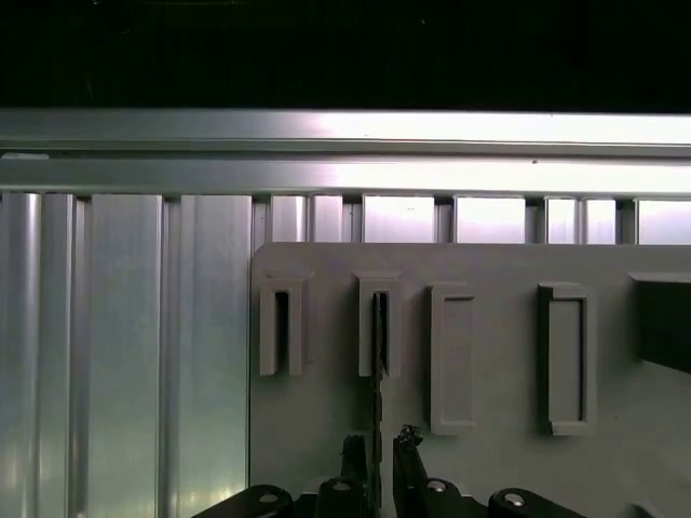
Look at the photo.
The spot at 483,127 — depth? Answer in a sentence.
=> Its depth is about 18 centimeters.
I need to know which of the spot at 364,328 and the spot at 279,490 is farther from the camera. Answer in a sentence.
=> I think the spot at 364,328.
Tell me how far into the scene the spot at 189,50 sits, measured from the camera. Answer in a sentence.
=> It's about 83 centimeters away.
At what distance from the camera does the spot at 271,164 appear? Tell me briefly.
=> Approximately 18 centimeters.
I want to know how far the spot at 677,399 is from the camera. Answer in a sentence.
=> It's about 18 centimeters away.
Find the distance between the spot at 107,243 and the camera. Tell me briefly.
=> Close to 18 centimeters.
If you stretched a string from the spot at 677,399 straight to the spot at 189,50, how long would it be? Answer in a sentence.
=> It comes to 92 centimeters.
